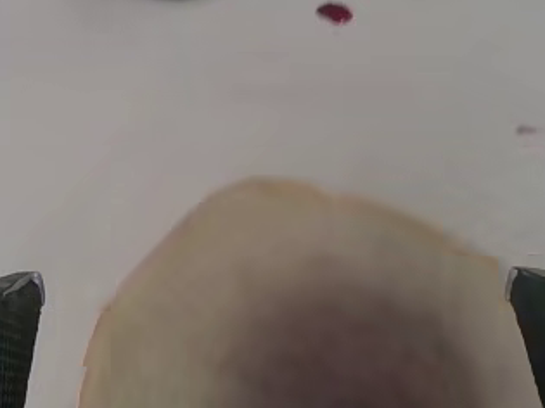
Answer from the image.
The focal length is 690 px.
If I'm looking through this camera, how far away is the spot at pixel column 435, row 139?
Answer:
The spot at pixel column 435, row 139 sits about 23.0 cm away.
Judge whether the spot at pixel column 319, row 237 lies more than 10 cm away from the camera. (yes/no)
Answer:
yes
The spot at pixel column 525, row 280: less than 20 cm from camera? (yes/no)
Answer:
yes
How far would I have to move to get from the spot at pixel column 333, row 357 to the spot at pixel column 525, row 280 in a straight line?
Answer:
roughly 7.8 cm
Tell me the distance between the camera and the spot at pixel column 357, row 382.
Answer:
Maybe 16.8 cm.
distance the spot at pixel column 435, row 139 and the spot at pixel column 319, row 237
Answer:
Straight line: 6.1 cm.
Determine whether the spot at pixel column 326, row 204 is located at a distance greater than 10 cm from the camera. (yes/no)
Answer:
yes
